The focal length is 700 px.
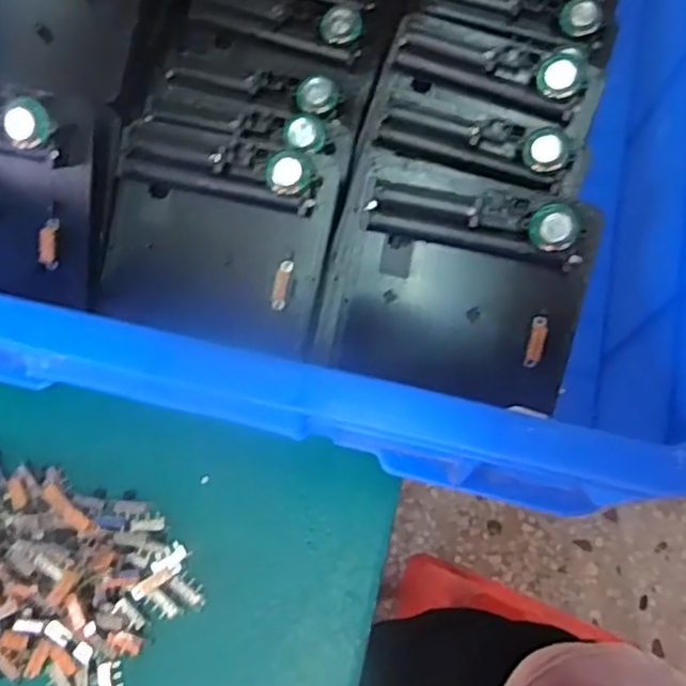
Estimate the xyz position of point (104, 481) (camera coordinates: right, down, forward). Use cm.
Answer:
(-12.2, 7.1, 35.9)

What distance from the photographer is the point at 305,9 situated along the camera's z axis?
0.388m

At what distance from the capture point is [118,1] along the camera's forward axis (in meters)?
0.347

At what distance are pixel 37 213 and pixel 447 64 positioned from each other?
8.52 inches

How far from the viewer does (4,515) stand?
344 mm

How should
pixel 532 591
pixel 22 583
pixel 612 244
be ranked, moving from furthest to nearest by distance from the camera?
pixel 532 591
pixel 612 244
pixel 22 583

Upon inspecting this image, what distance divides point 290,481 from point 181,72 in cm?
22.9

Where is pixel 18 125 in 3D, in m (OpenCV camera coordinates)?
(-0.142, -0.095, 0.308)

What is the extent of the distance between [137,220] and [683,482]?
0.904ft

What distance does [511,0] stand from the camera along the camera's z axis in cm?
38.6

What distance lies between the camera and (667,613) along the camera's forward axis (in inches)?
41.35

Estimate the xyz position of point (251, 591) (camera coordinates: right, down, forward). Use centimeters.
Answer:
(-4.4, 12.0, 34.1)

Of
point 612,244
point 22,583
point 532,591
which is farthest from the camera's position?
point 532,591

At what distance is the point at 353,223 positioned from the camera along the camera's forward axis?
0.353 m

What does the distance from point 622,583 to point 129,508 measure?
92.4 cm

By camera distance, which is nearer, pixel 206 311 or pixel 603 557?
pixel 206 311

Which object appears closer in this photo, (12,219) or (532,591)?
(12,219)

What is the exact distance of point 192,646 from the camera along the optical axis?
1.088 ft

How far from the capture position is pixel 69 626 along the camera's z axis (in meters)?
0.324

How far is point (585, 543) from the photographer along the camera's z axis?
3.535 ft

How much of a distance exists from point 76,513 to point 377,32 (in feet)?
0.994

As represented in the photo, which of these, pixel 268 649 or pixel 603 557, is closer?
pixel 268 649

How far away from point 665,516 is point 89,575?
0.994 m
